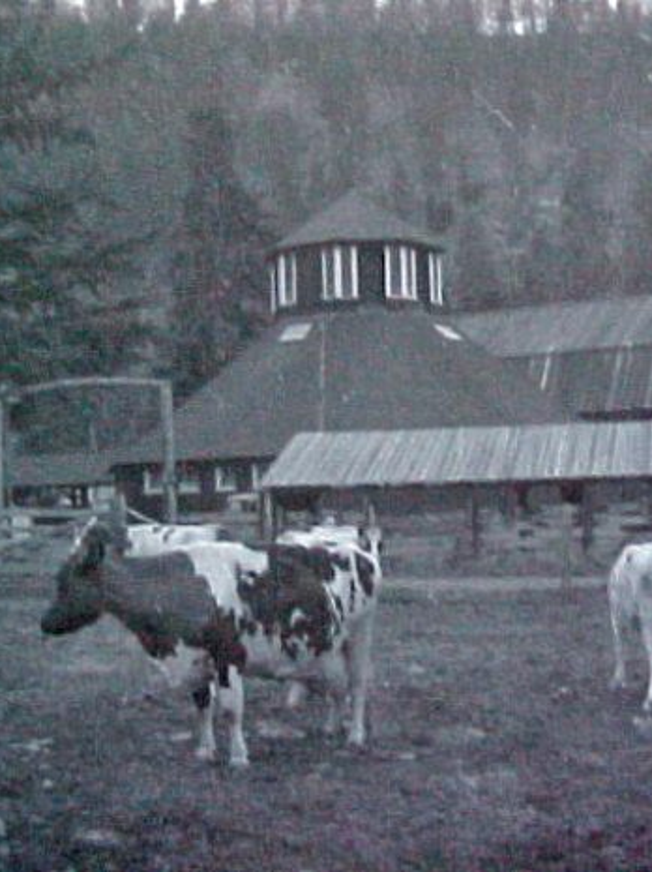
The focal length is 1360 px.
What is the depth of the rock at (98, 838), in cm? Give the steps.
Endpoints: (74, 838), (121, 838)
True span ≈ 24.4 cm
Span in pixels = 121 − 74 = 47 px
Depth = focal length × true span / span in pixels = 1360 × 24.4 / 47 = 706.0 cm
